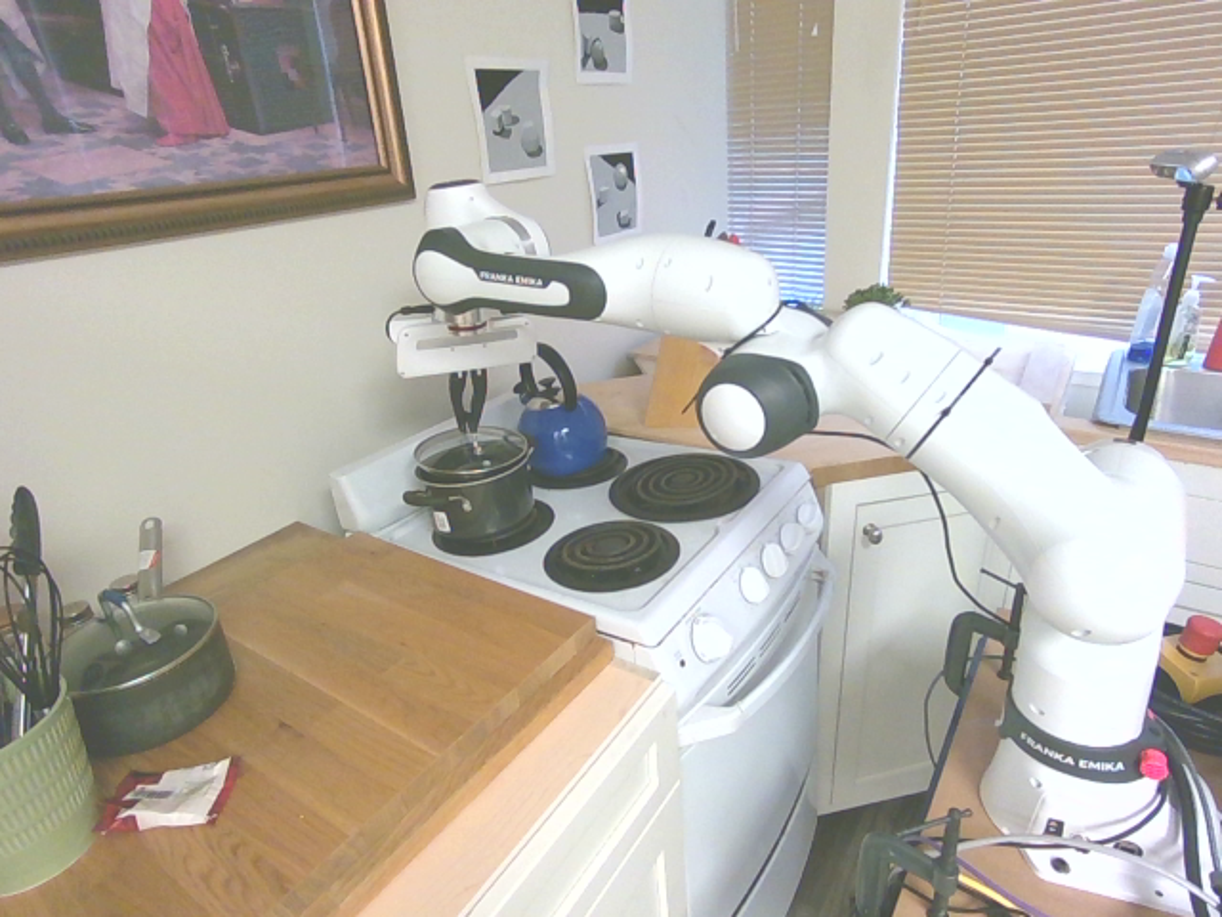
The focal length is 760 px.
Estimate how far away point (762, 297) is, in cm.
73.8
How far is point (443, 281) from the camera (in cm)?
85.5
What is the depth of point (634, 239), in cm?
79.9
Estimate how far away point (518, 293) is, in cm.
82.3
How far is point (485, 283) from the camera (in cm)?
83.6
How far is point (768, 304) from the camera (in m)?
0.745
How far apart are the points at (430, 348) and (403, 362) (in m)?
0.040
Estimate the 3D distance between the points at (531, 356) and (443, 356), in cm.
12.6
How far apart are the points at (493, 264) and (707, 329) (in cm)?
24.6
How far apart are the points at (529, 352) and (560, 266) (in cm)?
31.1
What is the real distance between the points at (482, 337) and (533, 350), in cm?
7.7
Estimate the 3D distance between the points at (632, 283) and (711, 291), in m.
0.088
